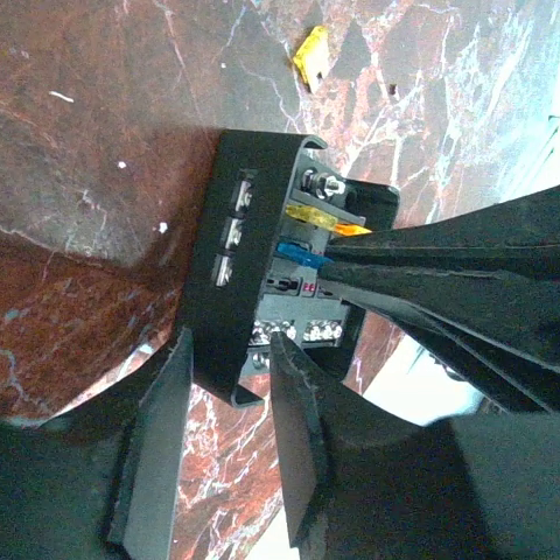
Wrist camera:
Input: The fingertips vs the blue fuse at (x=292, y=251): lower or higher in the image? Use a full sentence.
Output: The fingertips are lower in the image.
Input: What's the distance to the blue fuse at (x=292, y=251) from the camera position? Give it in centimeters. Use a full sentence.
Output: The distance from the camera to the blue fuse at (x=292, y=251) comes out to 15.2 centimeters.
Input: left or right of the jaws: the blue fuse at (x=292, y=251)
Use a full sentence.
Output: To center on the blue fuse at (x=292, y=251), the arm must translate right.
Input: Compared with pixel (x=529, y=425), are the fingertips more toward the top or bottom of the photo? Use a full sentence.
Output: The fingertips are nearer the top of the photo than pixel (x=529, y=425).
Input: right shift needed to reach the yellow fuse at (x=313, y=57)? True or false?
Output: true
